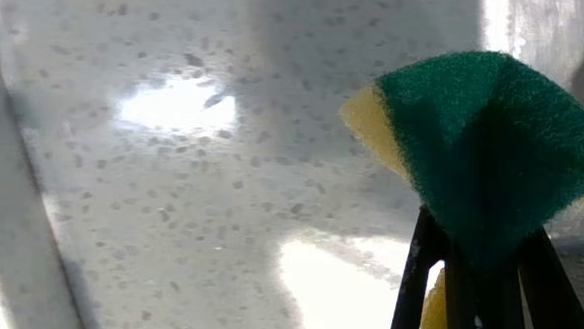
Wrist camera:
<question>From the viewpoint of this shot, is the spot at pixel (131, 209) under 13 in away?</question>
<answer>Yes.</answer>
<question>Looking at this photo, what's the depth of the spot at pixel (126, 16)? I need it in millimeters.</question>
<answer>202 mm.</answer>
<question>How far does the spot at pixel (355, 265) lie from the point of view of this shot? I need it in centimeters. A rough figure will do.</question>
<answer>22 cm.</answer>
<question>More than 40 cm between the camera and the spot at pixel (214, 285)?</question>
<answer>No.</answer>
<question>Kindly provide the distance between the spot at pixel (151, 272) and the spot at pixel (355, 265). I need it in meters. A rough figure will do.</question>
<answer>0.07 m.</answer>
